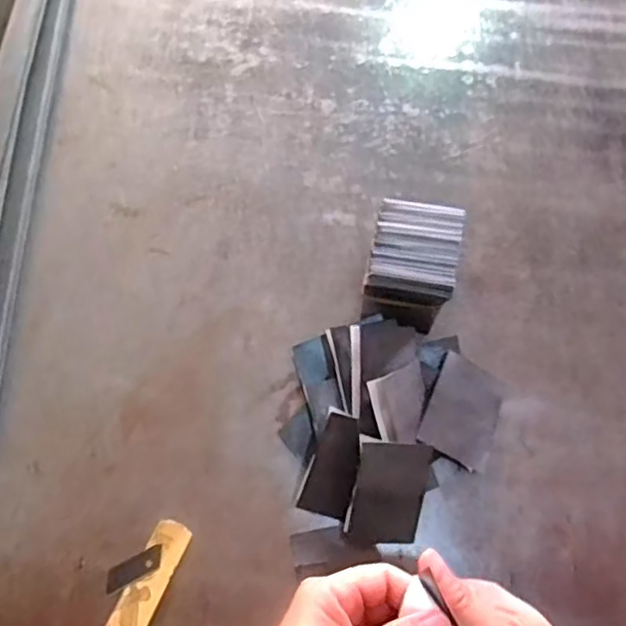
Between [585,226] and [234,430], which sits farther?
[585,226]

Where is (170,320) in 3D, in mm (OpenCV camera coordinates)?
(-123, 6, 544)

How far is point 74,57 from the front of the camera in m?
0.628

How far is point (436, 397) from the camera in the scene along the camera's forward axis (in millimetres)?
510

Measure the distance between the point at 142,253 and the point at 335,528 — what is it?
0.289 m

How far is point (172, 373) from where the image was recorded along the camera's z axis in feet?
1.737

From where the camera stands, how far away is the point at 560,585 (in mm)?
488

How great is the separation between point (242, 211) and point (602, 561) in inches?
16.58

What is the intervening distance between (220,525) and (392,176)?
0.351m

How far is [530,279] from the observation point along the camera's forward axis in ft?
1.890

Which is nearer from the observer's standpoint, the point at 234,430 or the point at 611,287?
the point at 234,430

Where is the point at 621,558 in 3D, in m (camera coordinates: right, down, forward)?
(0.242, 0.193, 0.495)

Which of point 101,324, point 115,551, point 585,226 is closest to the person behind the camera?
point 115,551

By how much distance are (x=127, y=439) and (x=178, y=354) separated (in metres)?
0.080

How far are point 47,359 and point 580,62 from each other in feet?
1.954

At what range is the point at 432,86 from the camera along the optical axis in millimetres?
638

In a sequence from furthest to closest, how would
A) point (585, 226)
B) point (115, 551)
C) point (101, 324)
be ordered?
point (585, 226), point (101, 324), point (115, 551)

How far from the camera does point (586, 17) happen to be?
678 millimetres

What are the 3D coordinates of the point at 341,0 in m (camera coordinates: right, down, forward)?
(0.031, -0.331, 0.669)

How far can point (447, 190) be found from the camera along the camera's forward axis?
60.1 centimetres

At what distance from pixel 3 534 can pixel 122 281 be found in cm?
22.1

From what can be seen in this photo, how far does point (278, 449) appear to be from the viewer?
515mm

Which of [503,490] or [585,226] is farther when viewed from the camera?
[585,226]
